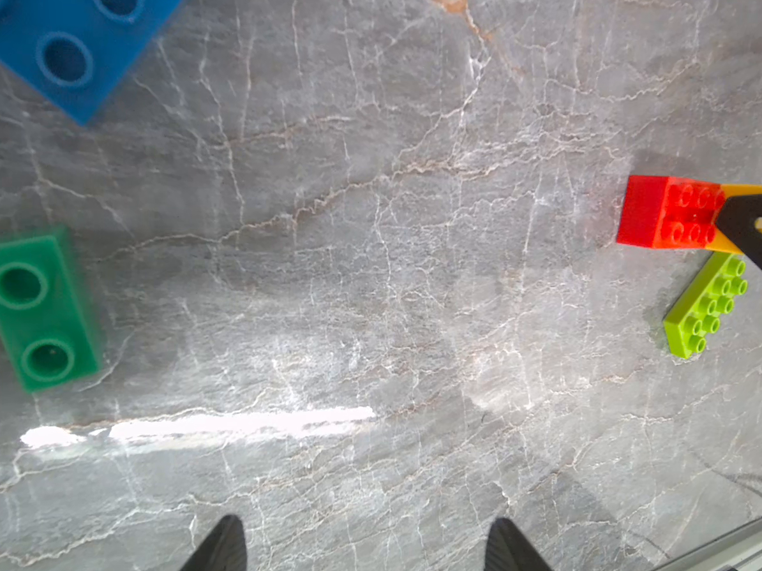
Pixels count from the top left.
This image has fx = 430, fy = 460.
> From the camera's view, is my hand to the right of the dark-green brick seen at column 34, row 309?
Yes
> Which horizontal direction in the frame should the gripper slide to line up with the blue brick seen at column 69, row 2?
Left
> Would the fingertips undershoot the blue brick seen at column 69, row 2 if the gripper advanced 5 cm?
No
